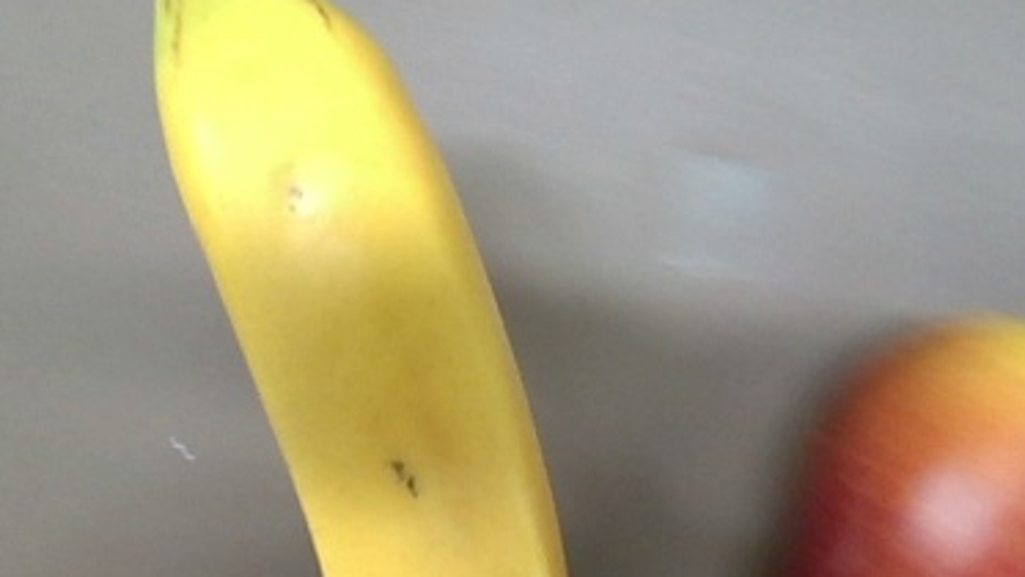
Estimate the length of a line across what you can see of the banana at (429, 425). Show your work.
Actual size ≈ 3.1 cm
Opposite edges: (283, 456), (525, 406)
Apparent size = √((525 - 283)² + (456 - 406)²) = 247 px
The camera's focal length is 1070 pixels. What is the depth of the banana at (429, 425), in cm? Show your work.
Distance from the camera = focal length × actual size / apparent size = 1070 × 3.1 / 247 = 13.4 cm
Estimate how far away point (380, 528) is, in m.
0.131
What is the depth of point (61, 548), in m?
0.304
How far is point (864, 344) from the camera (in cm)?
28.5
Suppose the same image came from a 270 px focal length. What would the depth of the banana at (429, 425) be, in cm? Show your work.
Distance from the camera = focal length × actual size / apparent size = 270 × 3.1 / 247 = 3.4 cm
